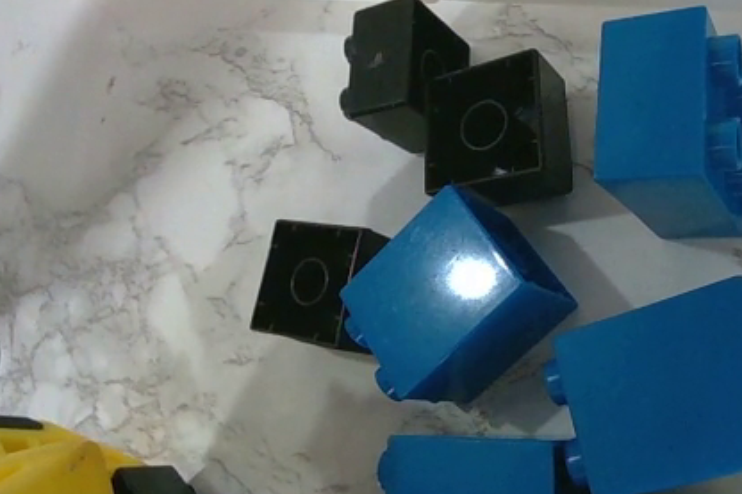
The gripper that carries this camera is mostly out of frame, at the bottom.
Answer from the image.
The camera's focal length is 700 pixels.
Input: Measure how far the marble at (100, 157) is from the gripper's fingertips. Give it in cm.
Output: 25.3 centimeters
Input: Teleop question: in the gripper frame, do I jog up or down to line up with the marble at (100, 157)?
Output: down
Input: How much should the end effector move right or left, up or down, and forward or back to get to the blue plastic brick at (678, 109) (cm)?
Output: right by 3.8 centimeters, then up by 3.7 centimeters, then forward by 4.8 centimeters
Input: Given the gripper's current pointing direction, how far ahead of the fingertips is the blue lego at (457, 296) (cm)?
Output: 6.1 centimeters
